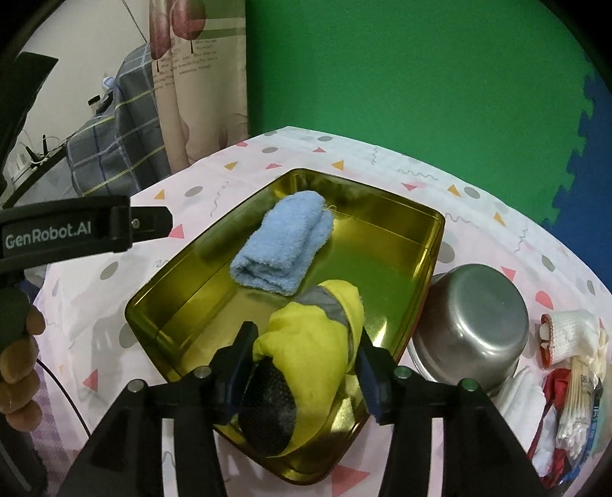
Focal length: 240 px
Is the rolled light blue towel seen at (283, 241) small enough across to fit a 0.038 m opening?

no

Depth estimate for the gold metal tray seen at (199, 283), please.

The camera is 20.3 cm from the gold metal tray seen at (199, 283).

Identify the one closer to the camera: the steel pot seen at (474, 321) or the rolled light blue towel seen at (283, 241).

The steel pot is closer to the camera.

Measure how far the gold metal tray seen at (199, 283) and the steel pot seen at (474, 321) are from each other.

Around 22.8 cm, point to point.

